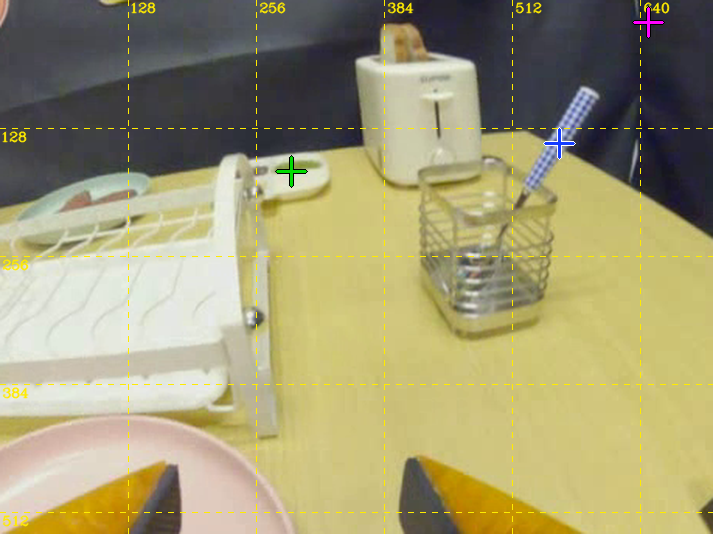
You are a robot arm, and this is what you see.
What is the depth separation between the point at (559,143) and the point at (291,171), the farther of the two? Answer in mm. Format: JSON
{"value_mm": 413}
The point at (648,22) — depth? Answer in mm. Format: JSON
{"value_mm": 808}
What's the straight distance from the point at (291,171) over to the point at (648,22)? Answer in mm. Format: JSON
{"value_mm": 869}
